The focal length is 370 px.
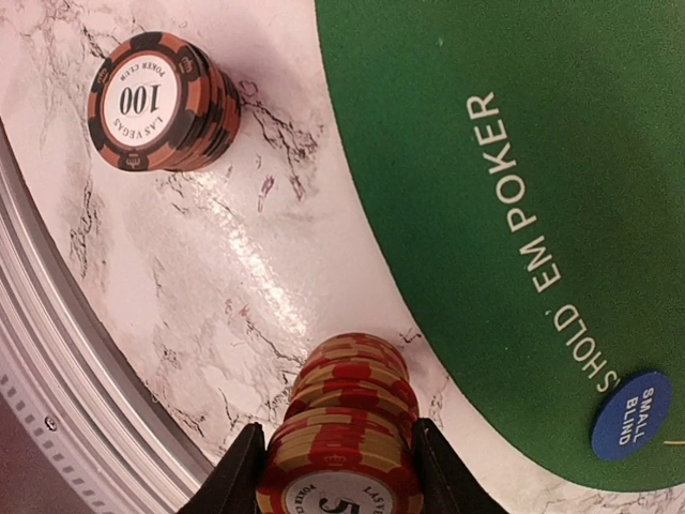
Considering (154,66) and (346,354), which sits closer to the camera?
(154,66)

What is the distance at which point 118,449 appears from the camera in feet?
0.53

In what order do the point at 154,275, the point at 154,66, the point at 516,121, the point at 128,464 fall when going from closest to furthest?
the point at 154,66, the point at 516,121, the point at 154,275, the point at 128,464

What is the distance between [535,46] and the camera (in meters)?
0.10

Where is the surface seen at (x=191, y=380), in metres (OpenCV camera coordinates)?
(-0.060, 0.053, 0.142)

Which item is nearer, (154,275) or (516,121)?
(516,121)

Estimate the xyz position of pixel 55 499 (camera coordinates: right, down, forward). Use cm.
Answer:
(-22.0, 19.4, 18.7)

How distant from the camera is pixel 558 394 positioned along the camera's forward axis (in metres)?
0.12

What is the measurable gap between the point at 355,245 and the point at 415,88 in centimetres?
5.6

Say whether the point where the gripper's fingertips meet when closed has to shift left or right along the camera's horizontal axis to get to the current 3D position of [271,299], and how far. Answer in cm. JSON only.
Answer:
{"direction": "left", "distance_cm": 2.3}

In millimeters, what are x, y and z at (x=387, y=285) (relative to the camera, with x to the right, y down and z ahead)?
(18, 11, 124)

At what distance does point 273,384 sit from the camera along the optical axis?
0.14 meters

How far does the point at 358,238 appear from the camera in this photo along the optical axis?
0.12m

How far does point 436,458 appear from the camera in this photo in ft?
0.23

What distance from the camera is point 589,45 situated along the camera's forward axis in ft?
0.32

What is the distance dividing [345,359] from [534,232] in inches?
2.99

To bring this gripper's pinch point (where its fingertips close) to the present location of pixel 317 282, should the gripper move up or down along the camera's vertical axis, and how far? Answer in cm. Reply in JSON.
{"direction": "up", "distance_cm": 4.2}

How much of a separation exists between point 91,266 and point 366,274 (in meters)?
0.12

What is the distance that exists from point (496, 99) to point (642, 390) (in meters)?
0.14

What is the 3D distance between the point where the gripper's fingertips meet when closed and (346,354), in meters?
0.03

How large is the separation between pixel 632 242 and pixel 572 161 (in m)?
0.04

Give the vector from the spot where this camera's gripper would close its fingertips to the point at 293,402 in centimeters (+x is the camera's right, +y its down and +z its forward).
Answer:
(-1.3, -0.8, 0.9)

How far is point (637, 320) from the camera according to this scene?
0.374ft

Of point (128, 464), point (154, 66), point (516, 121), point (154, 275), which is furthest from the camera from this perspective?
point (128, 464)

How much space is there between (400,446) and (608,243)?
0.10 metres

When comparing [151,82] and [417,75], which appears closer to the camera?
[151,82]

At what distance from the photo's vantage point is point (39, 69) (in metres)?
0.12
